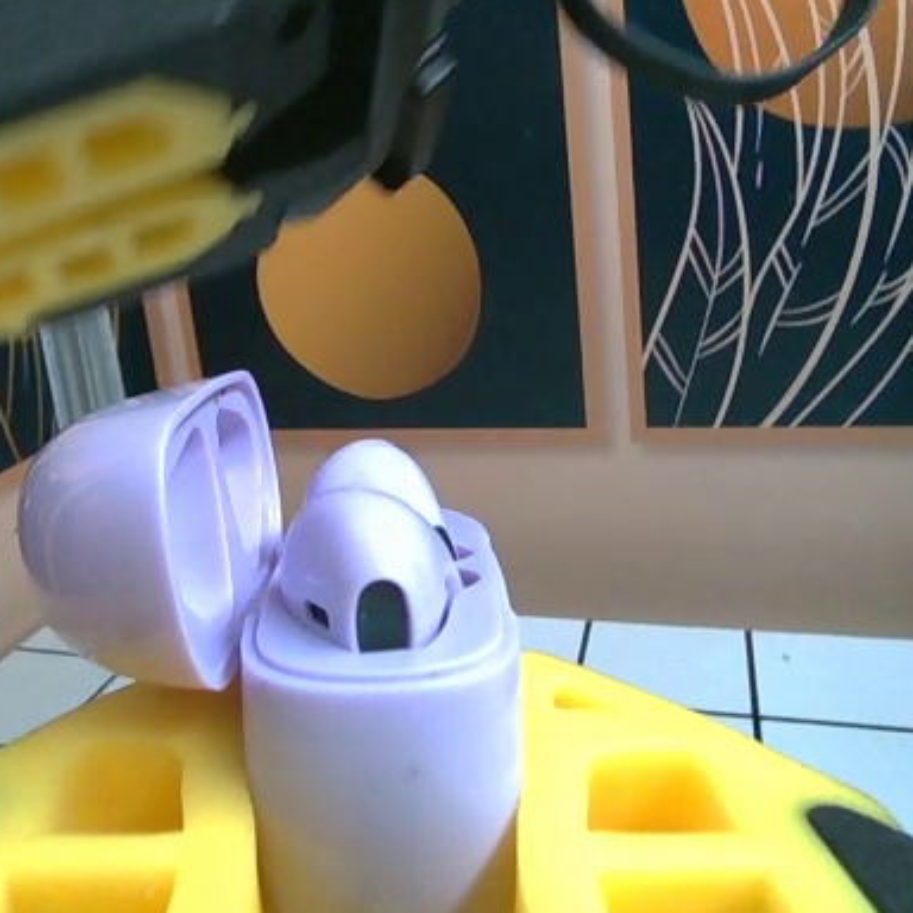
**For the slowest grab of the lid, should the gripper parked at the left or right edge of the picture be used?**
right

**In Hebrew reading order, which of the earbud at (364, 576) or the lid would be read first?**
the earbud

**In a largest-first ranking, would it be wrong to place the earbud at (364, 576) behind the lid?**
no

